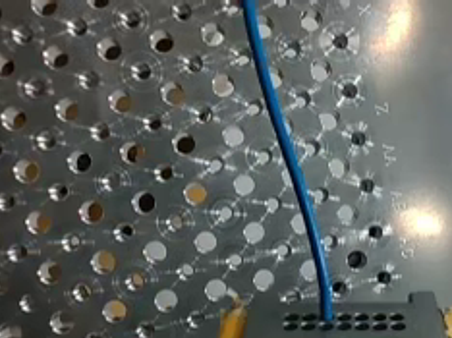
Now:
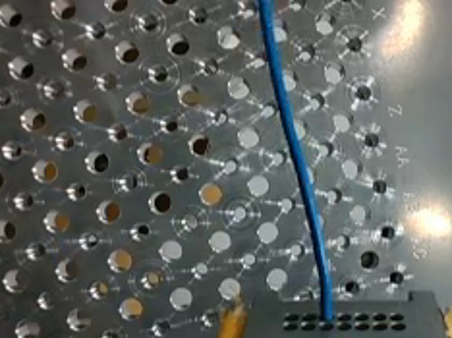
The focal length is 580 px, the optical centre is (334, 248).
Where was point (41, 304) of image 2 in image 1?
[23, 306]
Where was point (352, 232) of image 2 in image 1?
[339, 232]
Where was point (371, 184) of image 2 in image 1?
[358, 183]
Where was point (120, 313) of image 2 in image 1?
[104, 316]
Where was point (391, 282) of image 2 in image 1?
[378, 282]
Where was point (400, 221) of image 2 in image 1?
[388, 220]
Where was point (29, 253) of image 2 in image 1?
[11, 255]
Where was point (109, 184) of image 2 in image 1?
[91, 184]
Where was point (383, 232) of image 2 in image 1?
[370, 232]
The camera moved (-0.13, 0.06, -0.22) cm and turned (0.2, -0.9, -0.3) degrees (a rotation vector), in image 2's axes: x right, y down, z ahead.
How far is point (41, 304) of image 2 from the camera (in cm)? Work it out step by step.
In image 1: (23, 306)
Lens distortion: small
Without the rotation = (23, 306) rotated by (-0.2, 0.9, 0.3) degrees = (34, 306)
Parallax in x = 34 − 41 = -7 px, too small to triangulate
Estimated depth ≈ 23.1 cm
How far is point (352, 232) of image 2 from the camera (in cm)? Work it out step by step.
In image 1: (339, 232)
Lens distortion: small
Without the rotation = (339, 232) rotated by (-0.2, 0.9, 0.3) degrees = (348, 234)
Parallax in x = 348 − 352 = -4 px, too small to triangulate
Estimated depth ≈ 24.6 cm
